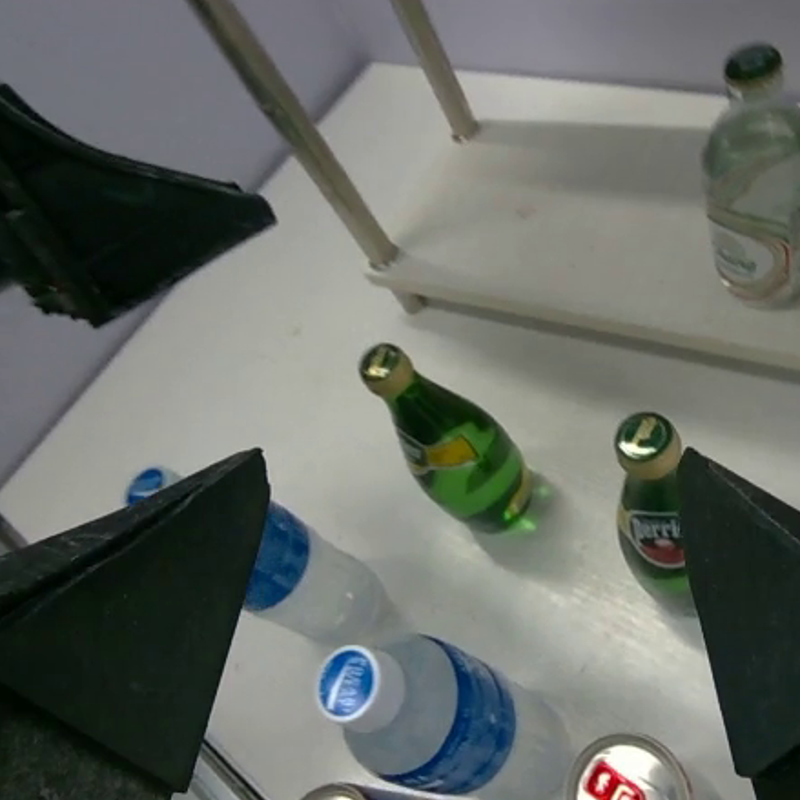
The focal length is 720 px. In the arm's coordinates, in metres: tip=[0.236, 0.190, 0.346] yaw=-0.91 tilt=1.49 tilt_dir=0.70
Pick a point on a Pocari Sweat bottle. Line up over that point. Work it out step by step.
Pocari Sweat bottle: at (432, 720)
Going straight down, the gripper lands at: (702, 726)
Error right in the image ≈ -0.089 m
Error up in the image ≈ -0.017 m
Image right, in the arm's axes = (cos(yaw), sin(yaw)) = (cos(-0.91), sin(-0.91)) = (0.614, -0.790)
Image up, in the arm's axes = (-sin(yaw), cos(yaw)) = (0.790, 0.614)
Move = error right × image right + error up × image up = -0.089 × (0.614, -0.790) + (-0.017) × (0.790, 0.614) = (-0.068, 0.060) m
Goal = tip + move = (0.236, 0.190) + (-0.068, 0.060) = (0.168, 0.250) m
Distance to move = √((-0.068)² + 0.060²) = 0.091 m
Lined up already (within 0.02 m)? 0.091 ≥ 0.02, so no
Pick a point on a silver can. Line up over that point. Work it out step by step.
Silver can: at (627, 775)
Going straight down, the gripper lands at: (702, 726)
Error right in the image ≈ -0.017 m
Error up in the image ≈ -0.036 m
Image right, in the arm's axes = (cos(yaw), sin(yaw)) = (cos(-0.91), sin(-0.91)) = (0.614, -0.790)
Image up, in the arm's axes = (-sin(yaw), cos(yaw)) = (0.790, 0.614)
Move = error right × image right + error up × image up = -0.017 × (0.614, -0.790) + (-0.036) × (0.790, 0.614) = (-0.039, -0.009) m
Goal = tip + move = (0.236, 0.190) + (-0.039, -0.009) = (0.197, 0.181) m
Distance to move = √((-0.039)² + (-0.009)²) = 0.040 m
Lined up already (within 0.02 m)? 0.040 ≥ 0.02, so no
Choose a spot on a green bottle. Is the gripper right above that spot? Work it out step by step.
Green bottle: at (465, 460)
Going straight down, the gripper lands at: (702, 726)
Error right in the image ≈ -0.107 m
Error up in the image ≈ 0.140 m
Image right, in the arm's axes = (cos(yaw), sin(yaw)) = (cos(-0.91), sin(-0.91)) = (0.614, -0.790)
Image up, in the arm's axes = (-sin(yaw), cos(yaw)) = (0.790, 0.614)
Move = error right × image right + error up × image up = -0.107 × (0.614, -0.790) + 0.140 × (0.790, 0.614) = (0.045, 0.170) m
Goal = tip + move = (0.236, 0.190) + (0.045, 0.170) = (0.281, 0.360) m
Distance to move = √(0.045² + 0.170²) = 0.176 m
Lined up (within 0.02 m)? 0.176 ≥ 0.02, so no
